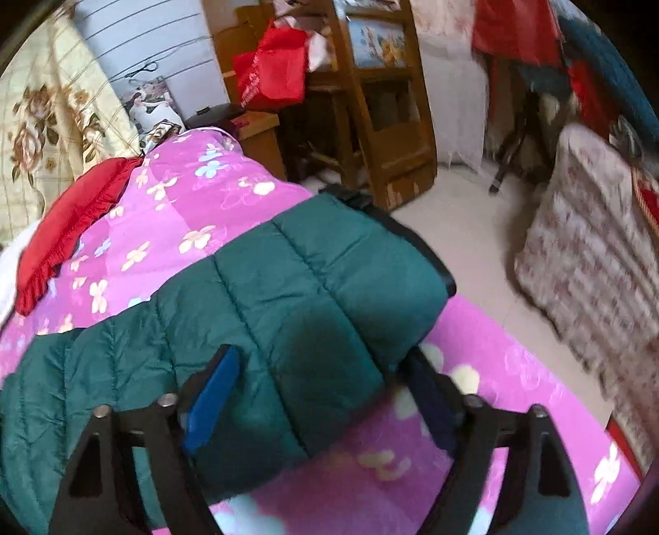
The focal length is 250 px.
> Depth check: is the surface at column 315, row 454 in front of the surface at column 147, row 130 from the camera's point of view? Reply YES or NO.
YES.
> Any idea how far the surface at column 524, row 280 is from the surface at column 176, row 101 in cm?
134.7 centimetres.
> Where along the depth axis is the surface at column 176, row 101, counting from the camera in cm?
64.9 centimetres.
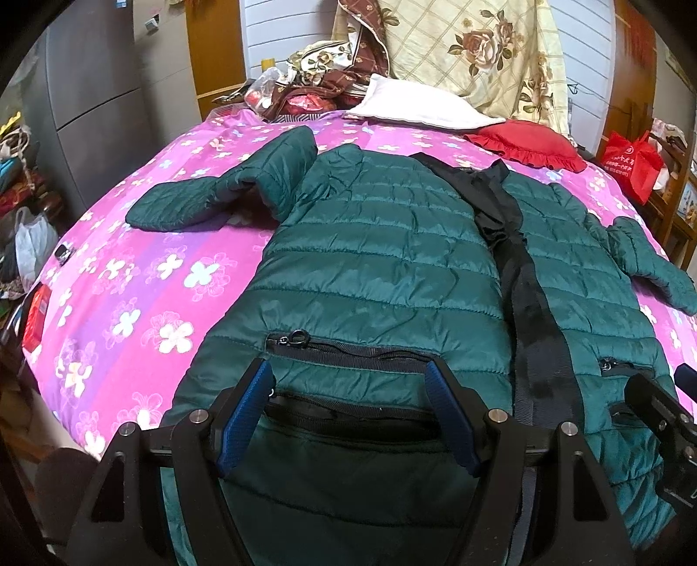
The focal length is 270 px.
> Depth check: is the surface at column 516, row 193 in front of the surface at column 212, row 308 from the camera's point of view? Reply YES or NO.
NO.
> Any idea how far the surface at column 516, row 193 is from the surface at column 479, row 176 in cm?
6.2 centimetres.
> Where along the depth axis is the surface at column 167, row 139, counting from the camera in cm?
119.7 centimetres.
